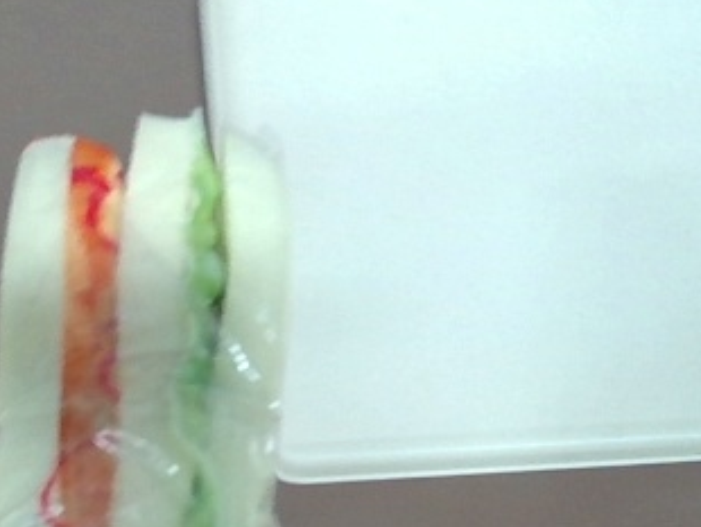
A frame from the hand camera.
Estimate the camera's range to pixel column 505, row 26.
=> 423 mm
Could you estimate how far pixel column 116, row 448 is from the camera?
=> 124 mm
Can you tell if pixel column 555, row 338 is more than 200 mm away from the camera?
=> Yes
